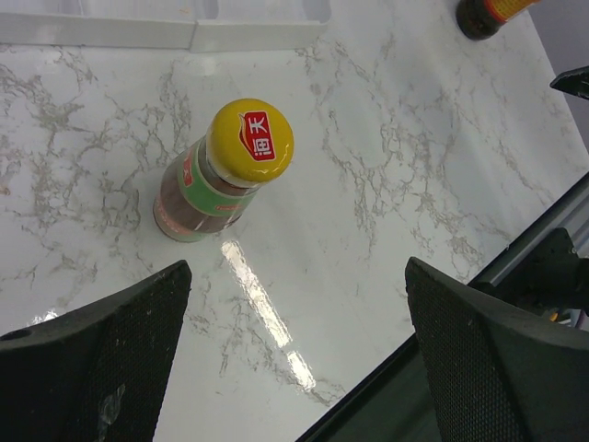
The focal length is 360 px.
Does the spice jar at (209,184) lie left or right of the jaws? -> Left.
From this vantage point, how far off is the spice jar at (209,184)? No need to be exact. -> 6 inches.
